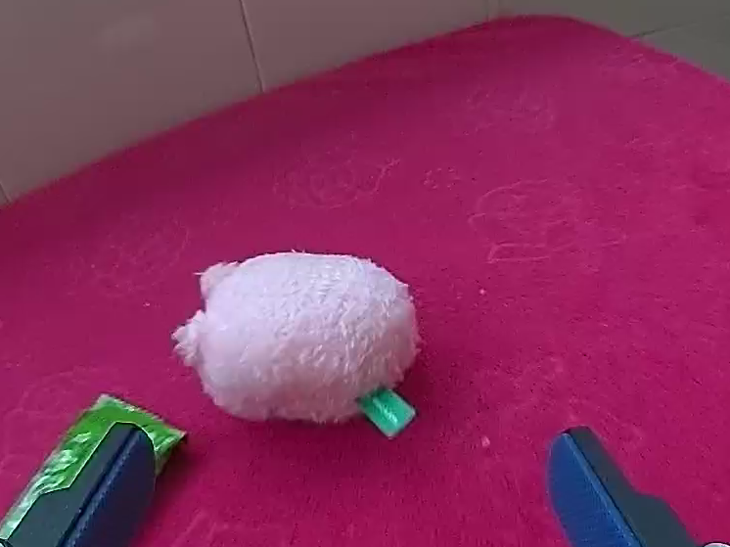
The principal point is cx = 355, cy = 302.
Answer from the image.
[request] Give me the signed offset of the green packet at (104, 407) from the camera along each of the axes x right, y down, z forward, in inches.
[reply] [-3.7, 1.8, 8.5]
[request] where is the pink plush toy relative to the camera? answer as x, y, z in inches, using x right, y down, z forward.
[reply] [-0.7, 0.6, 7.1]
